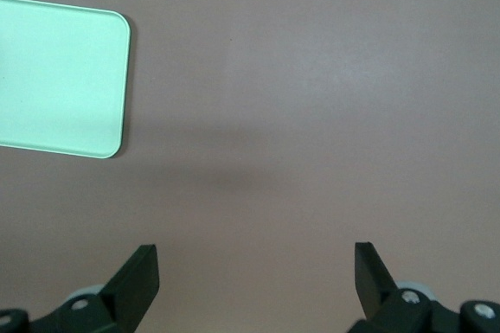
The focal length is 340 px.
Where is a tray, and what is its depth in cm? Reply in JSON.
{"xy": [64, 54], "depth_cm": 59.8}
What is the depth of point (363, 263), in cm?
13.1
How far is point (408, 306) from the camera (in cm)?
9.9
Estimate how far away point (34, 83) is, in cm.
60.4
